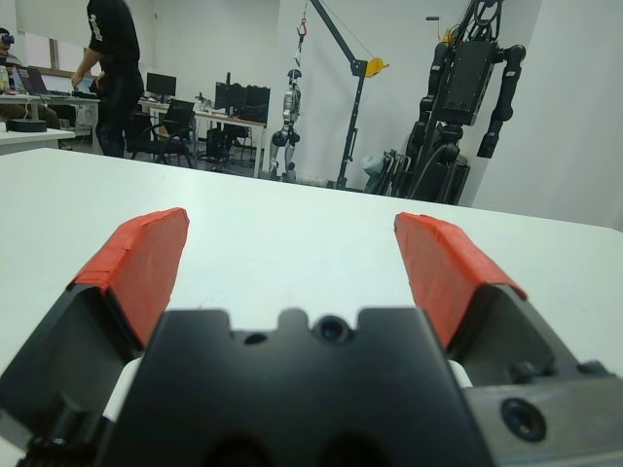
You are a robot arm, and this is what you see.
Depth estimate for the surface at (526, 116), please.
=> 2.44 m
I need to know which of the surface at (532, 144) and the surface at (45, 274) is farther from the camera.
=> the surface at (532, 144)
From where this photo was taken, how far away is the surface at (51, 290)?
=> 0.22 m
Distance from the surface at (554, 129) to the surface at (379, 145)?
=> 1.56 m
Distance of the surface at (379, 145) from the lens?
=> 3.39 m
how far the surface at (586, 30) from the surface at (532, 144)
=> 0.93 m
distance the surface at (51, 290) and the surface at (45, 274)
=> 0.03 m
